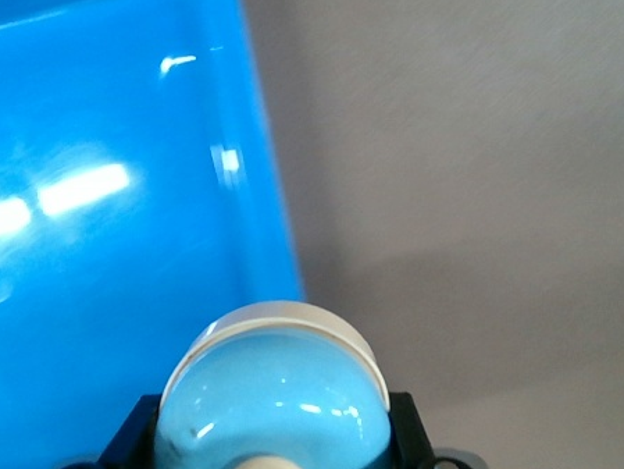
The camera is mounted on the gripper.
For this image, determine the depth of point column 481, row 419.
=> 23.0 cm.
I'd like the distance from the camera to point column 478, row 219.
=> 22.0 cm.
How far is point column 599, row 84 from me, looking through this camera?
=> 21.0 cm.
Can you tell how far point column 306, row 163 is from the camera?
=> 22.2 cm.
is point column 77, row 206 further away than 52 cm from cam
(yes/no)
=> No.
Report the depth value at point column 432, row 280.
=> 22.4 cm.
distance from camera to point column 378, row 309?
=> 22.8 cm.
